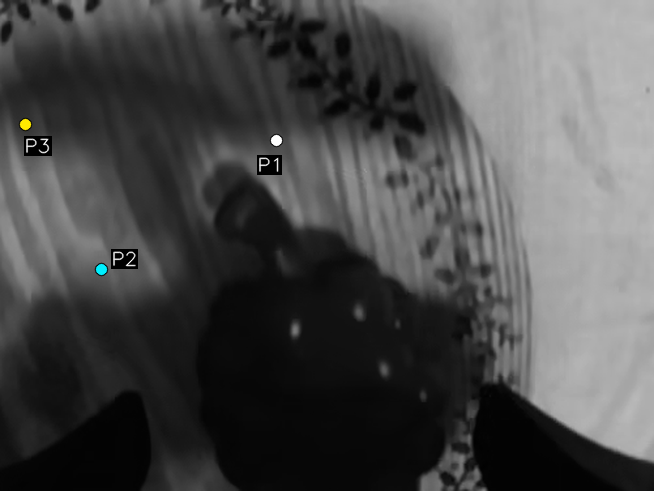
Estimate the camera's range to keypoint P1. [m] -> 0.159
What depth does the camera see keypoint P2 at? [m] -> 0.165
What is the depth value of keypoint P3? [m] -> 0.154
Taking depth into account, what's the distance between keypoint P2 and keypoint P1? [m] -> 0.076
